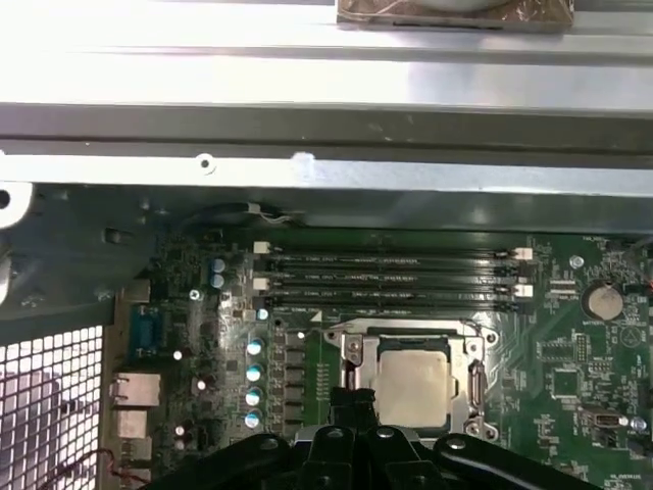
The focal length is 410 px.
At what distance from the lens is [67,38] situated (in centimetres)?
27.2

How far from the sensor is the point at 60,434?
0.564 feet

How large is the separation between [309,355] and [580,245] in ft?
0.58

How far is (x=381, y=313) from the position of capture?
239mm

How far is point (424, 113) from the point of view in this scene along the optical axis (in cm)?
9.4

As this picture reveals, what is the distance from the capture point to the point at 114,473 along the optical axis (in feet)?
0.70

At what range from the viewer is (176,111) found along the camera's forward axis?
3.71 inches

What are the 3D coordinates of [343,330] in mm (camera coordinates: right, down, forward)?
(11, 47, 237)

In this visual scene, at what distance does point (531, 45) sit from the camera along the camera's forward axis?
277 mm

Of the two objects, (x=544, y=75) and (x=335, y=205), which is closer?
(x=335, y=205)

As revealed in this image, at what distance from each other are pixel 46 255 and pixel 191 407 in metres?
0.14

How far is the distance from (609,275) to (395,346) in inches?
5.41

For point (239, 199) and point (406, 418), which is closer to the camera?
point (239, 199)

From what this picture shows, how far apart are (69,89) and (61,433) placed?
0.22 metres

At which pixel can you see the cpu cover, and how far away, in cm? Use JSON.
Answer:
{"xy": [408, 331], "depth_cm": 23.6}

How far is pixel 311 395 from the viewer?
0.24 meters

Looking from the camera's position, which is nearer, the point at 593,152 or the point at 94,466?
the point at 593,152

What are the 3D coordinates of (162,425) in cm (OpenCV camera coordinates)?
(-9.4, 10.2, 23.4)
